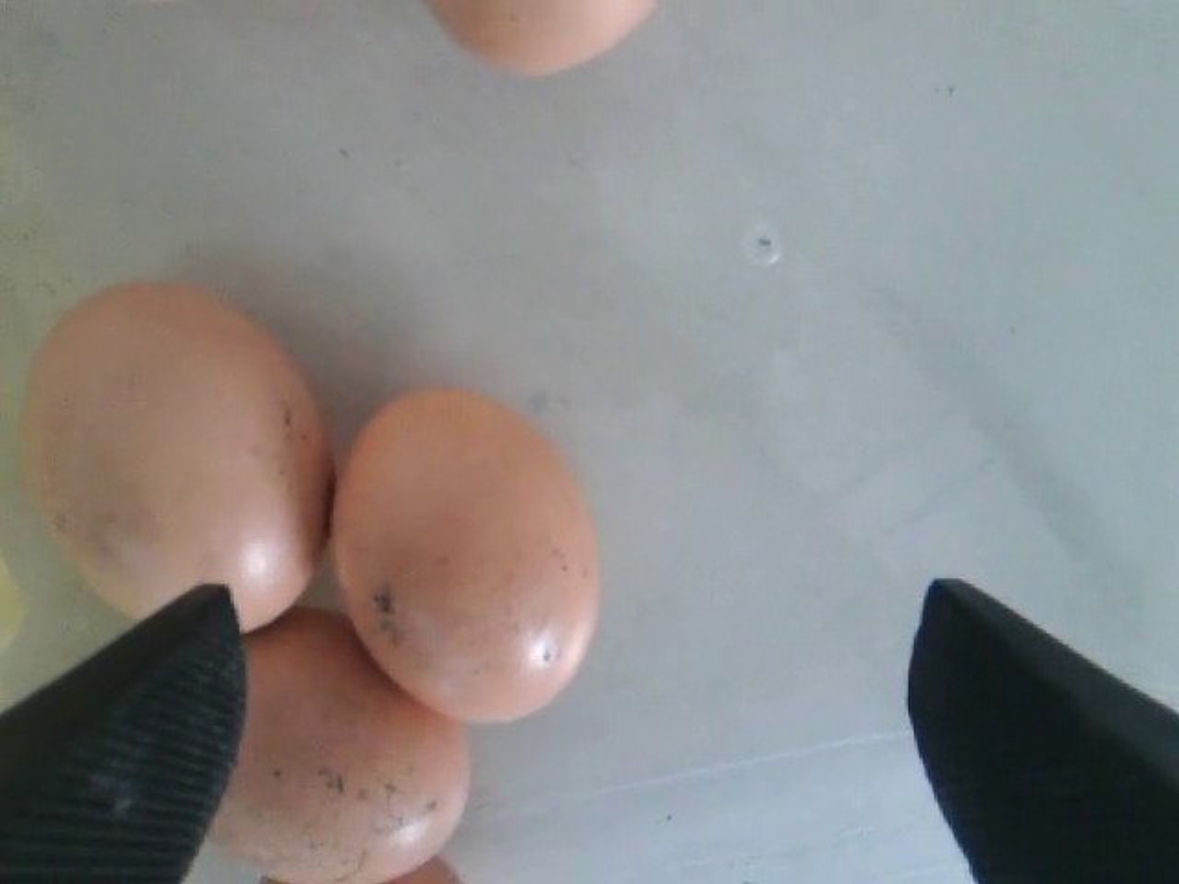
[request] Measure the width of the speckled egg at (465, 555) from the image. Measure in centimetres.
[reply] 4.2 cm
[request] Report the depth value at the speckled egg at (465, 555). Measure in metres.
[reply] 0.132 m
